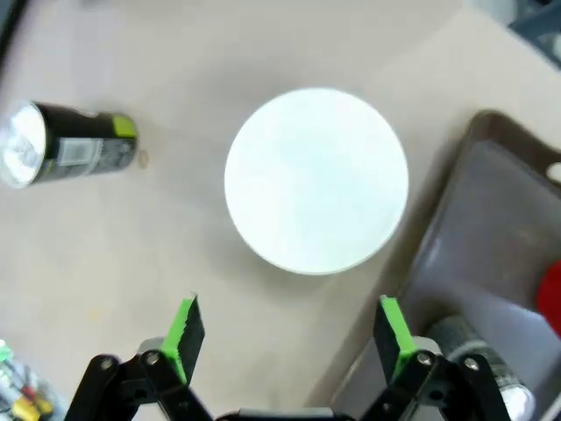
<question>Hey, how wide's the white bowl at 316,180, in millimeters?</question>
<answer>115 millimeters</answer>
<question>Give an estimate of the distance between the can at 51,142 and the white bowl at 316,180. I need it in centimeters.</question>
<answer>16 centimeters</answer>
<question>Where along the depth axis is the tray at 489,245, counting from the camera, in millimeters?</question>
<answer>232 millimeters</answer>
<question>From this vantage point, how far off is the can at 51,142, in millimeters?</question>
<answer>145 millimeters</answer>
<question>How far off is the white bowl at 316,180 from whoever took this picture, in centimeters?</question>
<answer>19 centimeters</answer>
